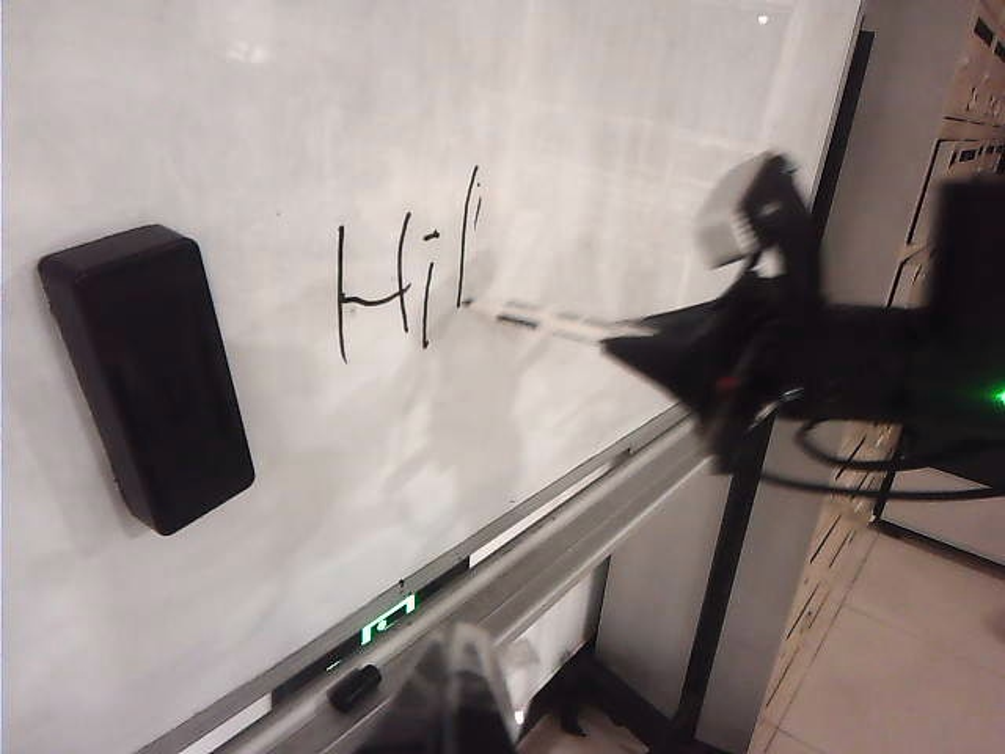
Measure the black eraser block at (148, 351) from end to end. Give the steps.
True size ≈ 12.6 cm
Edge pixels: (110, 236), (203, 515)
Size in the image = √((203 − 110)² + (515 − 236)²) = 294 px
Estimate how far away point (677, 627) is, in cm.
153.0
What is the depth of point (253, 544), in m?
0.390
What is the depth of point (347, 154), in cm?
34.8
